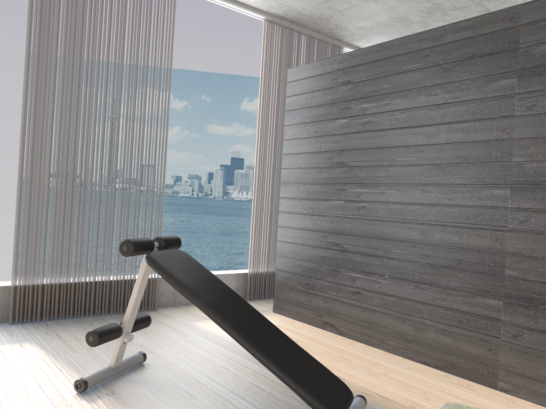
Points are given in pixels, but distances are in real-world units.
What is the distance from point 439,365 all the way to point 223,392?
137 cm

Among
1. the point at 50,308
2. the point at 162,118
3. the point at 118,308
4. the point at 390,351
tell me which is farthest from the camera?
the point at 162,118

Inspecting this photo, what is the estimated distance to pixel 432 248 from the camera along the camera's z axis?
2.96 meters

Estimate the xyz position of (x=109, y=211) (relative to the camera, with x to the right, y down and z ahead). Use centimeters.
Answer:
(-127, 6, 368)

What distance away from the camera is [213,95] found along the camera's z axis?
32976 millimetres

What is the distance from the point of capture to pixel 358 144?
11.4ft

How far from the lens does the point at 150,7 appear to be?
382 cm

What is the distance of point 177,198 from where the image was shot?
3268cm

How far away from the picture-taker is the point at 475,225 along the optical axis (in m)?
2.75

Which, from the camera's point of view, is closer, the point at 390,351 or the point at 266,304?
the point at 390,351

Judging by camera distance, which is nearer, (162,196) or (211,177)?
(162,196)

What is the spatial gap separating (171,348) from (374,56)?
2441 mm

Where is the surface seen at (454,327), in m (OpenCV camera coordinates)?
(1.08, 0.73, 2.82)

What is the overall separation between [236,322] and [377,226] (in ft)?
5.05

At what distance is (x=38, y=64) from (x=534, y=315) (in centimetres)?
353

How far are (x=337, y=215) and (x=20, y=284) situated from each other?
2.34 m

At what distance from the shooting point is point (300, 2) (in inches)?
167

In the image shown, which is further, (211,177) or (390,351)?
(211,177)

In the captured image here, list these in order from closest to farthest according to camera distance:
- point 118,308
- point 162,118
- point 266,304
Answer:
point 118,308, point 266,304, point 162,118

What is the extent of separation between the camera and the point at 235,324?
6.88 ft

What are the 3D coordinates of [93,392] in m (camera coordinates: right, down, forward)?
(-0.86, 0.90, 2.26)

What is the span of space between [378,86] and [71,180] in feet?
7.66

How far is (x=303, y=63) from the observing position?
4872 millimetres
